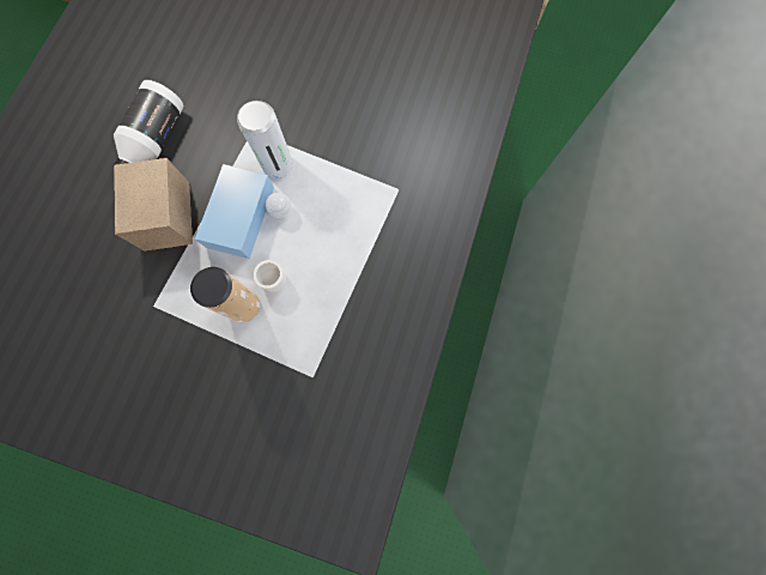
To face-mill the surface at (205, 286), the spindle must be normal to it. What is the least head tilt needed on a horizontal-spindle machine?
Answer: Approx. 90 degrees.
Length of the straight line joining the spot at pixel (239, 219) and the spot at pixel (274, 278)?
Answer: Approx. 0.104 meters.
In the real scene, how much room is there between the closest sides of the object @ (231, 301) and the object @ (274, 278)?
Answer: Approx. 0.013 meters.
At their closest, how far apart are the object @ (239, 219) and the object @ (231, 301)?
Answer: Approx. 0.051 meters.
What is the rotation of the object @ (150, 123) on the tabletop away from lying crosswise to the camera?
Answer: Approx. 71 degrees.
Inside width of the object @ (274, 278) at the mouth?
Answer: Approx. 0.036 meters.
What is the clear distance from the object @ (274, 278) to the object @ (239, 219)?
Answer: Approx. 0.031 meters.
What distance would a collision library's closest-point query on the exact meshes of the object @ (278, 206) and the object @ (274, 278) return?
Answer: Approx. 0.077 meters.
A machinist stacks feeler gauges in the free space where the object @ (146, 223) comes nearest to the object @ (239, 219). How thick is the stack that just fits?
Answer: Approx. 0.023 meters.
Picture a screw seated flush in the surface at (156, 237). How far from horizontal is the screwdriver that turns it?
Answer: Approx. 0 degrees.
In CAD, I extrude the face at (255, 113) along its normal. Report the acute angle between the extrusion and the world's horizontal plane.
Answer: Approx. 90 degrees.
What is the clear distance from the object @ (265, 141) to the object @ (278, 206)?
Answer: Approx. 0.037 meters.
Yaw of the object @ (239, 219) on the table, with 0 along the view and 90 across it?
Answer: Approx. 13 degrees.
